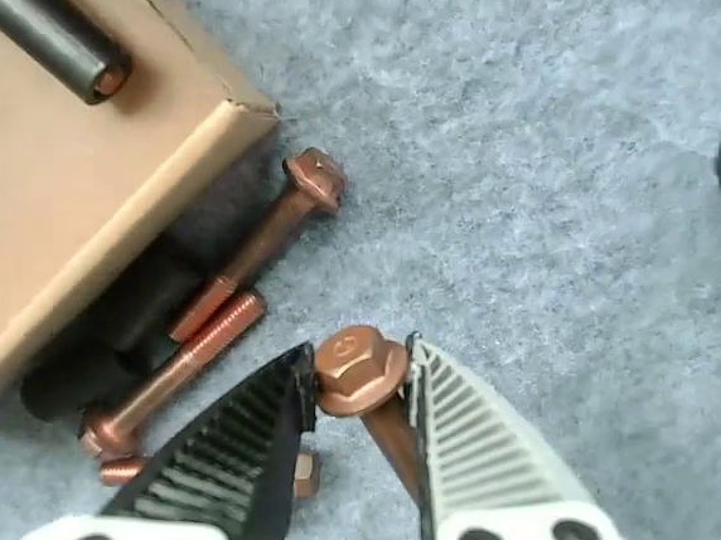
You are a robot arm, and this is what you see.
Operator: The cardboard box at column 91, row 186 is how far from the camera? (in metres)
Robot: 0.169
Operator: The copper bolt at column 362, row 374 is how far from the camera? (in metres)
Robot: 0.120
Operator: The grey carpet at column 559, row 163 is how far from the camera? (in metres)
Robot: 0.167
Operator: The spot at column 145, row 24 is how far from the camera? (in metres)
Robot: 0.157
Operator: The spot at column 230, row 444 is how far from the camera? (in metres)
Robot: 0.096
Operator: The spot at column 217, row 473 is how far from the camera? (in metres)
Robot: 0.090
